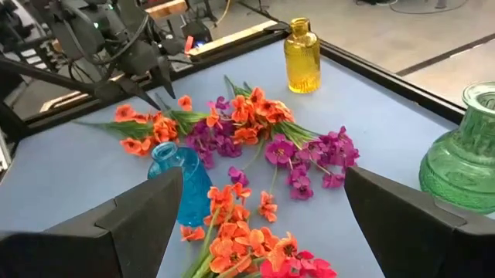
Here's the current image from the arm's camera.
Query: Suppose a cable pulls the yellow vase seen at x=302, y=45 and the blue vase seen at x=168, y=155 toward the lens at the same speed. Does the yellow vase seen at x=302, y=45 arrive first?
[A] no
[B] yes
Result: [A]
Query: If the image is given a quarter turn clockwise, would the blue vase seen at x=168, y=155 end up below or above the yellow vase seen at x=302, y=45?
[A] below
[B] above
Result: [B]
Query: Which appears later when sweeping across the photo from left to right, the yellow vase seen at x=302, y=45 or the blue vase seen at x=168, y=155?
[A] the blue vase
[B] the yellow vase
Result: [B]
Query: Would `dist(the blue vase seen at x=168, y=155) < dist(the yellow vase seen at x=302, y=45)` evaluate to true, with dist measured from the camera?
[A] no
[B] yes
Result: [B]
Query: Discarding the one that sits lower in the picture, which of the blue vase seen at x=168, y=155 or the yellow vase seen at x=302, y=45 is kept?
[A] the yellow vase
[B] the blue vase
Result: [A]
